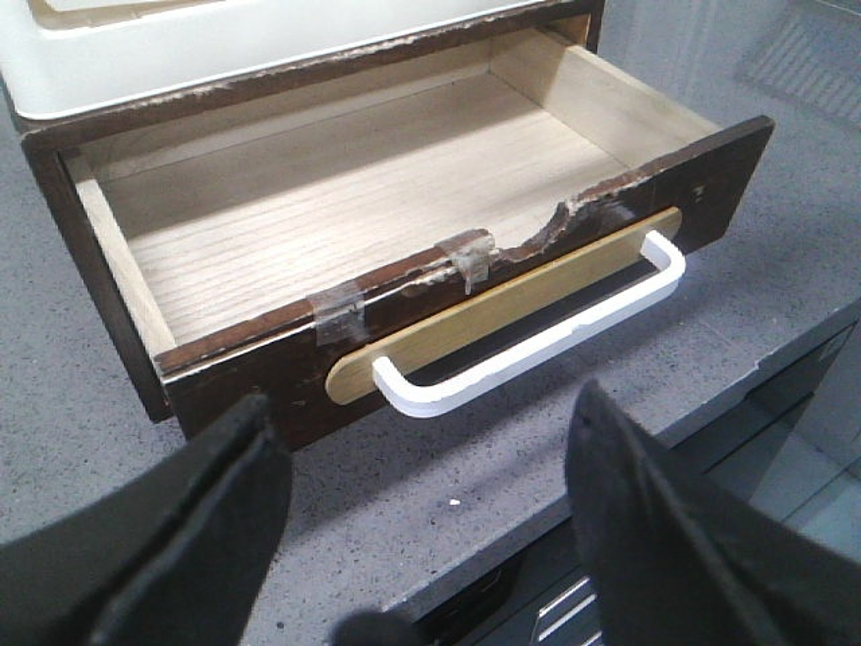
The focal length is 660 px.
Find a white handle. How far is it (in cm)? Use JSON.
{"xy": [440, 397], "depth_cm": 25.7}
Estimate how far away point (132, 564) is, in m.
0.07
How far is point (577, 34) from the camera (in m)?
0.44
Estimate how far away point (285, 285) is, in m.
0.35
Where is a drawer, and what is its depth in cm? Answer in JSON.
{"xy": [300, 228], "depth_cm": 38.1}
